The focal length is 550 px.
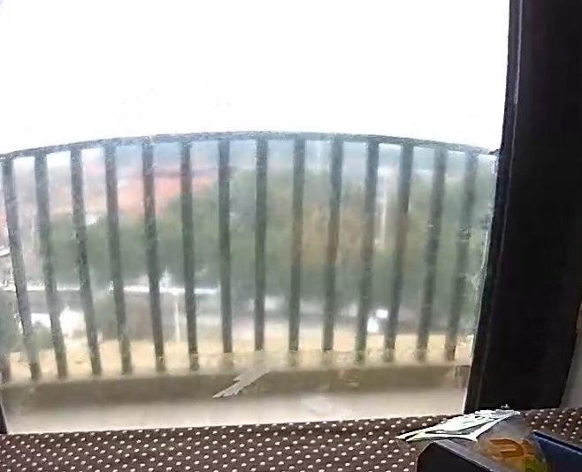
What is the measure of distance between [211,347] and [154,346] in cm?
7.8

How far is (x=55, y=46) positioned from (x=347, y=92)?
0.363 metres

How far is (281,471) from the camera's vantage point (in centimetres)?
44.2

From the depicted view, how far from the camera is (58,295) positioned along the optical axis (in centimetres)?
67.8

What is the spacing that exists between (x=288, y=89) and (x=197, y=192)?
0.168 metres

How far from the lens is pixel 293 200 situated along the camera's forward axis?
0.691 m

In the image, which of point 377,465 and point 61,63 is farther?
point 61,63

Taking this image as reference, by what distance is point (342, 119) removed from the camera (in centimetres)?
67.5

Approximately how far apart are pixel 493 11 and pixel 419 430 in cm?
54.6

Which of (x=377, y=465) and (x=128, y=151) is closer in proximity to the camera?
(x=377, y=465)

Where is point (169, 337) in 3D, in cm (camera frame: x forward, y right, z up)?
(70.8, -16.2, -13.0)

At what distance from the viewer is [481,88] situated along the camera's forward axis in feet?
2.233

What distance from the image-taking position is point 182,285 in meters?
0.696

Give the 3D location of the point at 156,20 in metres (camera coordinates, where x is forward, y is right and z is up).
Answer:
(0.625, -0.161, 0.275)

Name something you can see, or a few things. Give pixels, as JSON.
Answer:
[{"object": "glass balcony door", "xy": [222, 146]}, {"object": "jelly snack", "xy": [505, 452]}]

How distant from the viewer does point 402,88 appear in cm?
67.4

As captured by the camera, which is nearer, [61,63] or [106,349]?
[61,63]

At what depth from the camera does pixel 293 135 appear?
673mm
